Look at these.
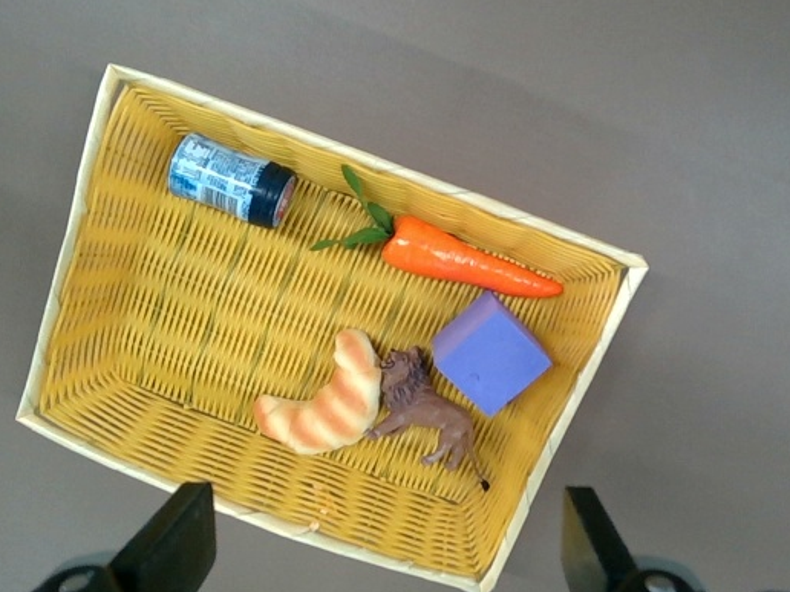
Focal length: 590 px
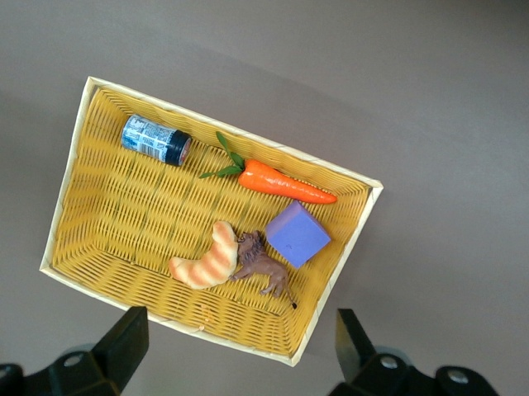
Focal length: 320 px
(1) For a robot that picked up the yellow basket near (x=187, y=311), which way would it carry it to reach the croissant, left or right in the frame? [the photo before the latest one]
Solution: Right
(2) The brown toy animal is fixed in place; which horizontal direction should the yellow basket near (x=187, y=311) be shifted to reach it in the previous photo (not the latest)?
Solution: Right
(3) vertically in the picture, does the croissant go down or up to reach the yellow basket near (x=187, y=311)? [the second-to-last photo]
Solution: Up
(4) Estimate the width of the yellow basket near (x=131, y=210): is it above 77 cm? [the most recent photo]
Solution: Nope
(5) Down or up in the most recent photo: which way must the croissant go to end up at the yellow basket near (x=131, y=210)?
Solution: Up
